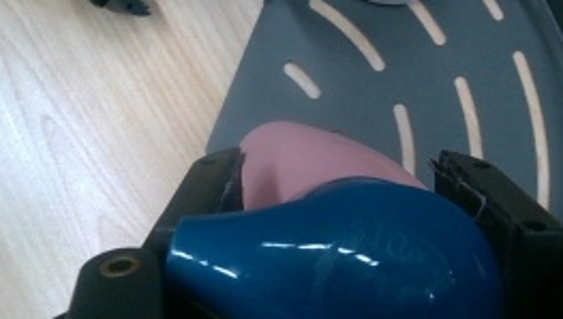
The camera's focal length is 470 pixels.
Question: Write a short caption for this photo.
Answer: Glossy blue object between gripper jaws

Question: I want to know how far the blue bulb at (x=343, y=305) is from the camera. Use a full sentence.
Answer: The image puts the blue bulb at (x=343, y=305) at a depth of 0.069 m.

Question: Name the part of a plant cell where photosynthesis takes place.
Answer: The chloroplast

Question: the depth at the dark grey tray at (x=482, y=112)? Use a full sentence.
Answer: The z-distance from the camera to the dark grey tray at (x=482, y=112) is 0.263 m.

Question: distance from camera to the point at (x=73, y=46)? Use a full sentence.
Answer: The distance between the lens and the point at (x=73, y=46) is 0.248 m.

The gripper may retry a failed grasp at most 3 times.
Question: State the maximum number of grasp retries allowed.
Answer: 3 retries

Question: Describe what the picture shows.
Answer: A glossy blue rounded object sits between black gripper jaws, with a smooth pink object behind it and a slotted grey surface resting on pale wood.

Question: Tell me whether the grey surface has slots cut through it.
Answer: Yes, it does.

